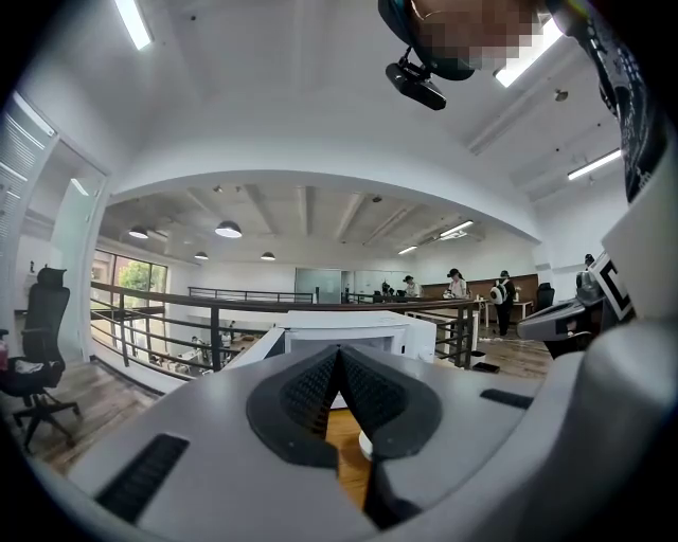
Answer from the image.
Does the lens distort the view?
Yes, the wide fisheye lens bends straight lines and leaves the corners dark.

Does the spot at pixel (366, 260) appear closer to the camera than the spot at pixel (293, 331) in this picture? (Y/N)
N

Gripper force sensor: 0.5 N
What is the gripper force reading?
The gripper force sensor reads 0.5 N.

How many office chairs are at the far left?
Just one

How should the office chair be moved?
Roll it gently on its casters

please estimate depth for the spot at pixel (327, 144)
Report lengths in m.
1.36 meters

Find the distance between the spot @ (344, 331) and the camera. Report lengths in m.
0.38 meters

